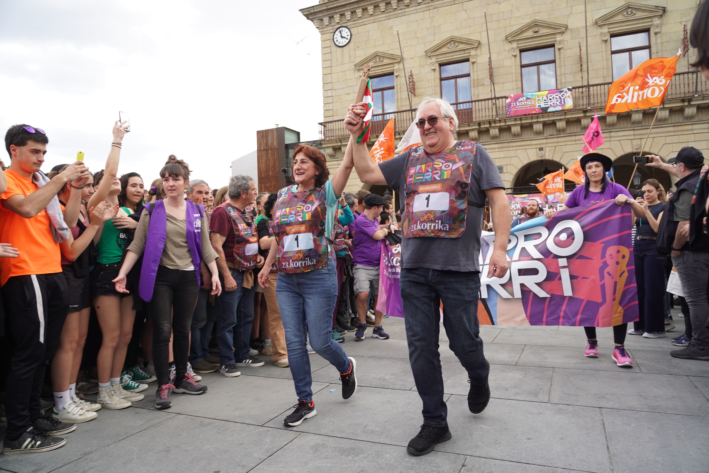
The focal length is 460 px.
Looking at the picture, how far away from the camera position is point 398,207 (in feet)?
76.0

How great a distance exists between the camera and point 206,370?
5016mm

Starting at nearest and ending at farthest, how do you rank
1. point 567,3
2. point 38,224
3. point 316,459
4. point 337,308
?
point 316,459, point 38,224, point 337,308, point 567,3

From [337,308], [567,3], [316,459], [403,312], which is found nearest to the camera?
[316,459]

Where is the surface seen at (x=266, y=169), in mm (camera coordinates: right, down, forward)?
(-5254, -4005, 27500)

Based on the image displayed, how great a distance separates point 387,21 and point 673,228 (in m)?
20.0

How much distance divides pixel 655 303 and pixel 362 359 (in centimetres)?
405

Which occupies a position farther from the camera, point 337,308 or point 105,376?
point 337,308

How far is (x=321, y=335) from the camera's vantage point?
3.50 metres

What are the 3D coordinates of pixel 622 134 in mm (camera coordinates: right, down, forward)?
(10680, -4050, 18266)

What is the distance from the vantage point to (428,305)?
293cm

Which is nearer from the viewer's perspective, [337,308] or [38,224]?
[38,224]

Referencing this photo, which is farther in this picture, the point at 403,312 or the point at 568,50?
the point at 568,50

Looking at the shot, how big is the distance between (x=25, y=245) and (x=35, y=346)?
0.70 meters

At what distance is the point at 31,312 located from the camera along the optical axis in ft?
10.2

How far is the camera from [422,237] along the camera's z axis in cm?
291

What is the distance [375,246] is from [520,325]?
234 centimetres

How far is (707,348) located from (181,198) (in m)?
5.58

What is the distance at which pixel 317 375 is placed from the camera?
470 cm

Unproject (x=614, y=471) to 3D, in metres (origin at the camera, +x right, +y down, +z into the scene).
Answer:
(1.38, 1.25, 2.43)

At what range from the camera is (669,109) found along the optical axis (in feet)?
57.2

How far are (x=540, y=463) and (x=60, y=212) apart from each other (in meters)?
3.64

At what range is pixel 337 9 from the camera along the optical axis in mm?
22969
